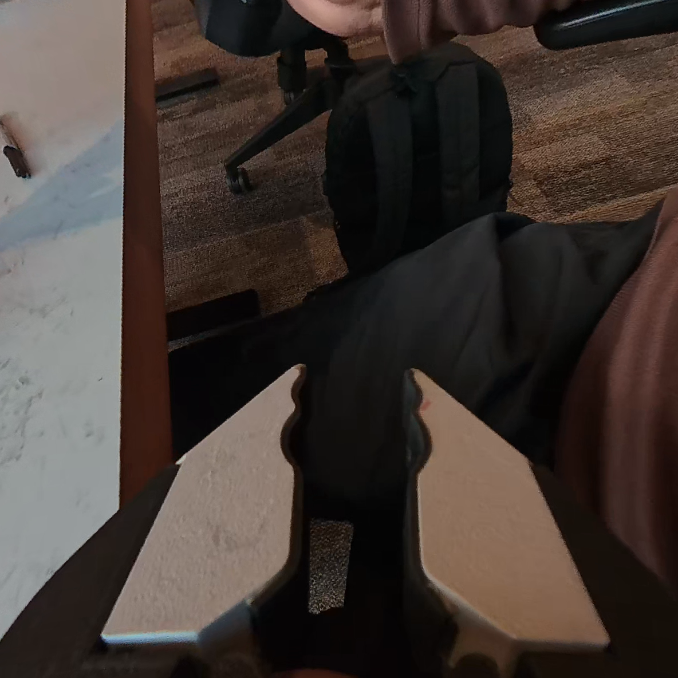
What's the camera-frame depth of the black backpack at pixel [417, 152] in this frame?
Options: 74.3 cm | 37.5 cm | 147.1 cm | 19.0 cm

74.3 cm

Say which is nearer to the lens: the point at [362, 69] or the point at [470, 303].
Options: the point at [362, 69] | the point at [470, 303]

the point at [470, 303]

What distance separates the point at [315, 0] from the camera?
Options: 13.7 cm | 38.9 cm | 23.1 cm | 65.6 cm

23.1 cm

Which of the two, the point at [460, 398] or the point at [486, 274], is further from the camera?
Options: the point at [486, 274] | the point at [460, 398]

the point at [486, 274]

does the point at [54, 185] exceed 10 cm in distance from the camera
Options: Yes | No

Yes

